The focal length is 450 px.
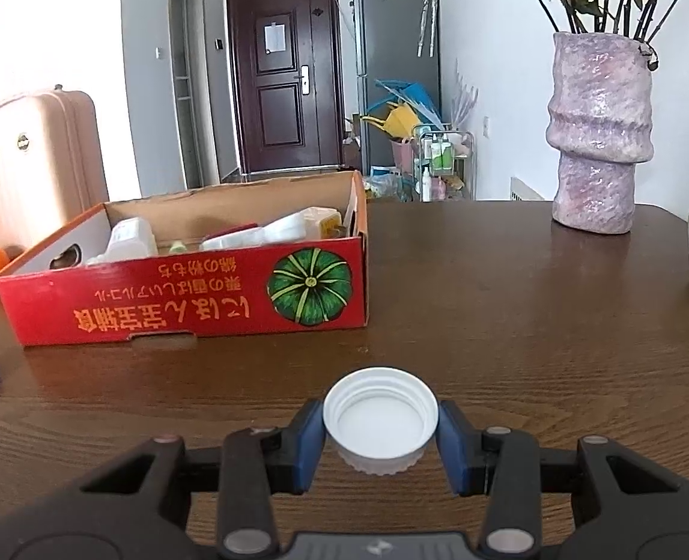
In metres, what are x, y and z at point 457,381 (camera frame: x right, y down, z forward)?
(0.068, 0.061, 0.260)

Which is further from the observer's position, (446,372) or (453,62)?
(453,62)

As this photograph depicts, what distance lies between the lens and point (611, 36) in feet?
1.20

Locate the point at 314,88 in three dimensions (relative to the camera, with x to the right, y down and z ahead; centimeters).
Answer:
(-34.2, -201.7, 441.9)

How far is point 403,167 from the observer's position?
2.58 meters

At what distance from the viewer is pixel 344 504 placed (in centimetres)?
18.6

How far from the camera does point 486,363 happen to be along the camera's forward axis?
0.27m

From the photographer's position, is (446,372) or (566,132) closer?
(446,372)

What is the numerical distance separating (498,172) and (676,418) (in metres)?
1.55

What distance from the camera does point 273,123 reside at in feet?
15.04

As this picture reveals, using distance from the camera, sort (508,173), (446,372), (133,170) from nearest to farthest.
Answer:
(446,372) → (508,173) → (133,170)

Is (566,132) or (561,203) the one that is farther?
(561,203)

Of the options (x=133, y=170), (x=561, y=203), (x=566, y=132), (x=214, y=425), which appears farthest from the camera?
(x=133, y=170)

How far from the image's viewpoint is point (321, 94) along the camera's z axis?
4.44 meters

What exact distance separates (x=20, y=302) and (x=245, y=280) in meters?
0.21

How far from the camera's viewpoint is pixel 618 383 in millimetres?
237

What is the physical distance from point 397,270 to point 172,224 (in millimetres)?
288

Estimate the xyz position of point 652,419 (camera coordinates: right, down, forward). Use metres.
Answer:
(0.176, 0.079, 0.204)

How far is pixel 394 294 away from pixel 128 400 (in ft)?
0.73

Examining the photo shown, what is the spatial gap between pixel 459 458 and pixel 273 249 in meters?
0.22

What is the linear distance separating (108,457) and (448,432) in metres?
0.20

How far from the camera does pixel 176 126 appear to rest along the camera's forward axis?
3.26m

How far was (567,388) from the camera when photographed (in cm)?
24.0
